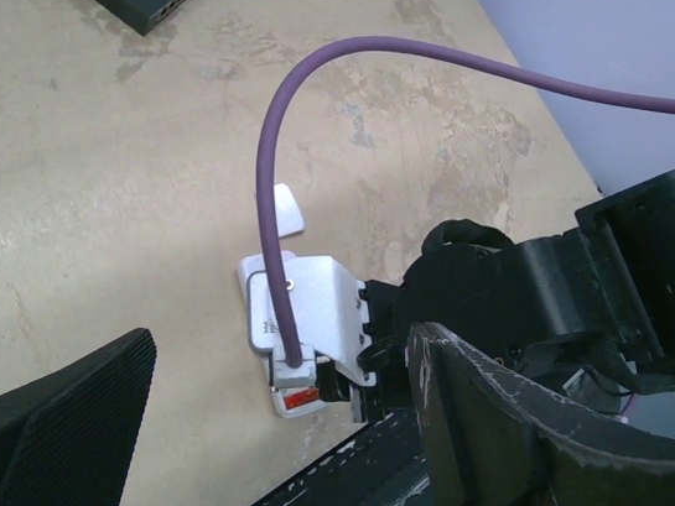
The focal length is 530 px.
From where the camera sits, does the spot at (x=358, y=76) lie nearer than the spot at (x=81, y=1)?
No.
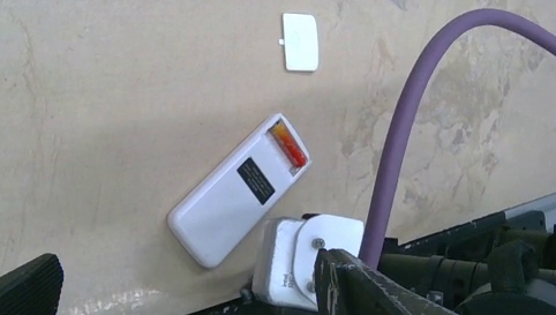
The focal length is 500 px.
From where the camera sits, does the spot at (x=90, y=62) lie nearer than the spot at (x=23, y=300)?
No.
